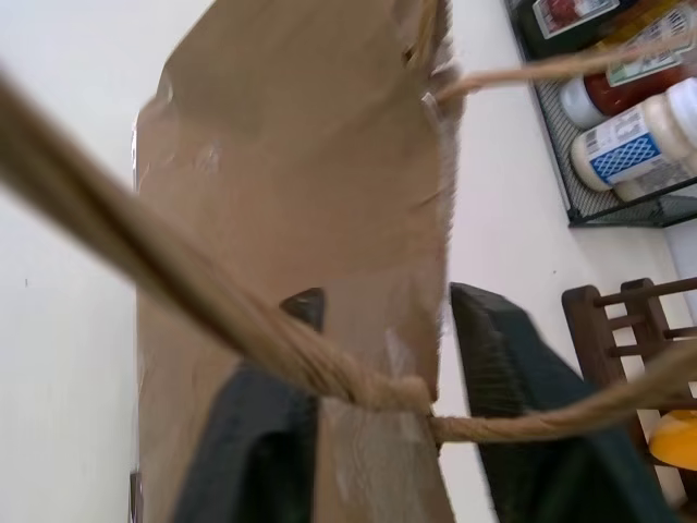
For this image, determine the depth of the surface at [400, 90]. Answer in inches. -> 3.8 inches
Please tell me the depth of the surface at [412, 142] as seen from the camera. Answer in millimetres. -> 95 millimetres
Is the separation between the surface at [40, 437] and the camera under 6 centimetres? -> nope
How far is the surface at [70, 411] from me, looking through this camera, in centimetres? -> 15.0 centimetres
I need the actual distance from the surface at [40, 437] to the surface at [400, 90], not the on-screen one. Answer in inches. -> 6.2 inches
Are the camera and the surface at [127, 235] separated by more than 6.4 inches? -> nope
